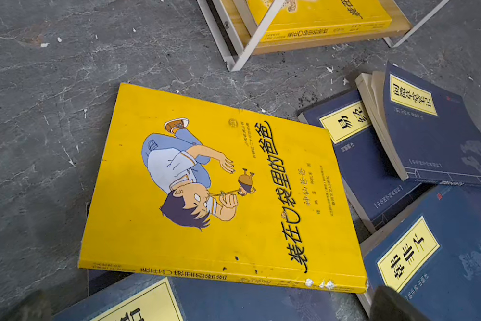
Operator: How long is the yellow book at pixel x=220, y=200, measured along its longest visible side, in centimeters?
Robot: approx. 20.8 centimetres
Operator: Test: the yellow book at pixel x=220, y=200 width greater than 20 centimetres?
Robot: no
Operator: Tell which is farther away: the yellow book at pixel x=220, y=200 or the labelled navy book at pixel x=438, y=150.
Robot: the labelled navy book
